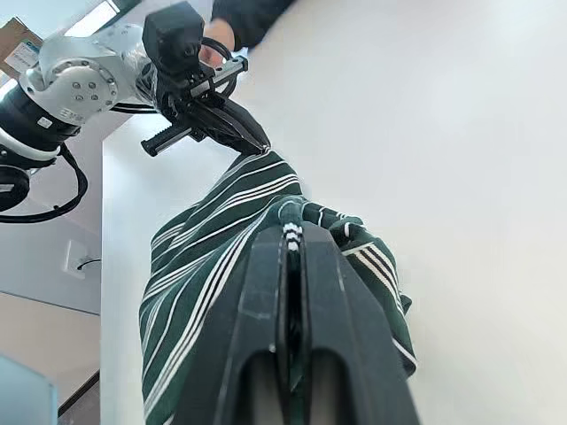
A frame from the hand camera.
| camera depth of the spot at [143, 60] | 9.7 inches |
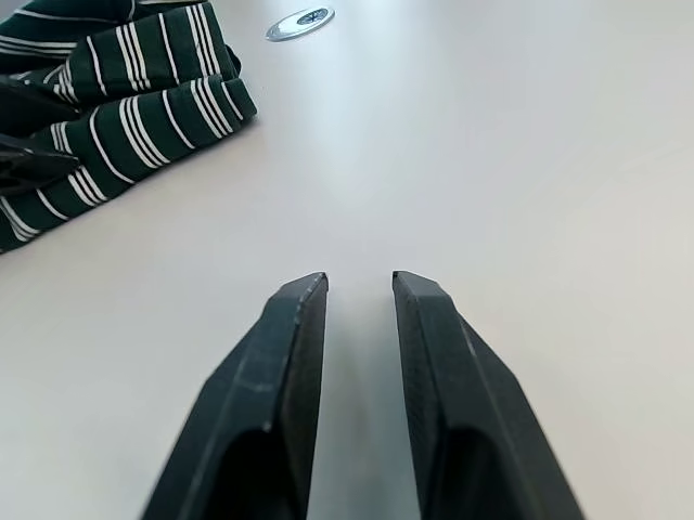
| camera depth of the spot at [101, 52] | 7.6 inches |
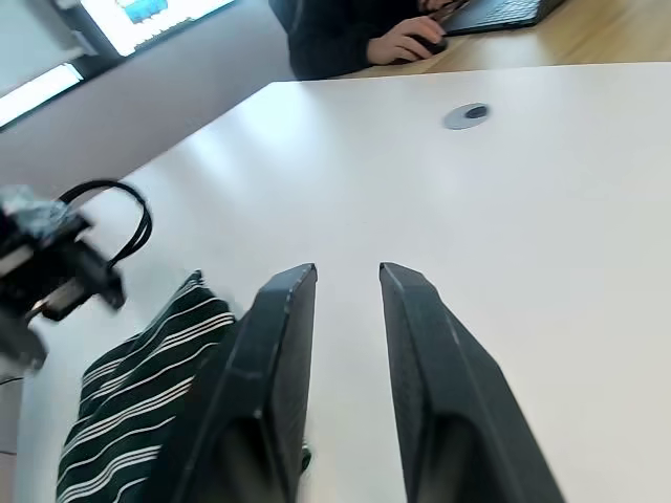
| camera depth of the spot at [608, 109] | 11.4 inches |
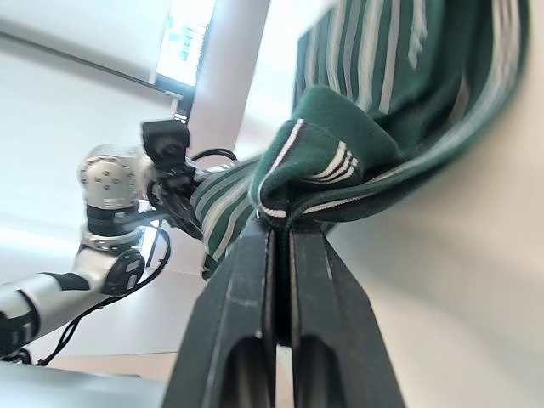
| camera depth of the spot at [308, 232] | 2.9 inches |
